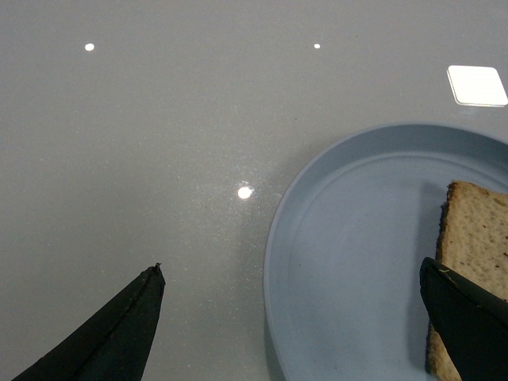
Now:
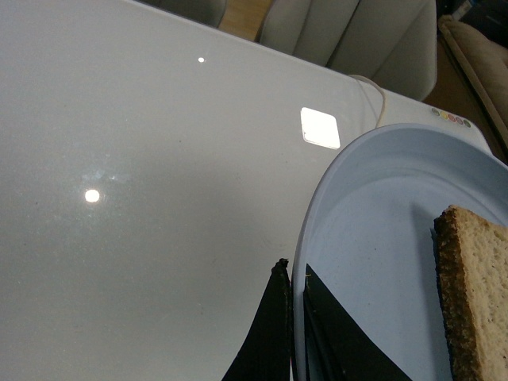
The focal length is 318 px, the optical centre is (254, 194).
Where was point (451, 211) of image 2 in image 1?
moved
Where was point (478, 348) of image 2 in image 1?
moved
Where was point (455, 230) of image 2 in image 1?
moved
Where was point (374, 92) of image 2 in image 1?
out of view
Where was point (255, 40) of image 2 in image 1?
out of view
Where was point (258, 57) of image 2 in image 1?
out of view
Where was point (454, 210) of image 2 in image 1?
moved
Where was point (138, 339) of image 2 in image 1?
out of view
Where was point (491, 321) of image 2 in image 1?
moved
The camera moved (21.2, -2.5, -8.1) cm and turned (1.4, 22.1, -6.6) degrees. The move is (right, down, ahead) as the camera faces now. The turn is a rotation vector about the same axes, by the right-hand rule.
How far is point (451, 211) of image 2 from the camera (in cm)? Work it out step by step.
In image 1: it moved, so can't triangulate
Depth ≈ 15.6 cm
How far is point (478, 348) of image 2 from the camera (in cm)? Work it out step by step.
In image 1: it moved, so can't triangulate
Depth ≈ 11.7 cm
